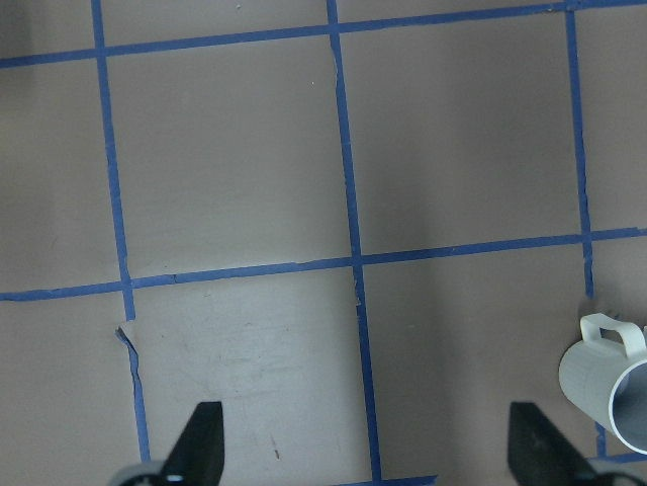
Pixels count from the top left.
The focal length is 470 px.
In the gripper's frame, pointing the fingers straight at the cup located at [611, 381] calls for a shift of 232 mm to the right and 88 mm down.
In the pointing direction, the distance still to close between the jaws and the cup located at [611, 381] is 238 mm.
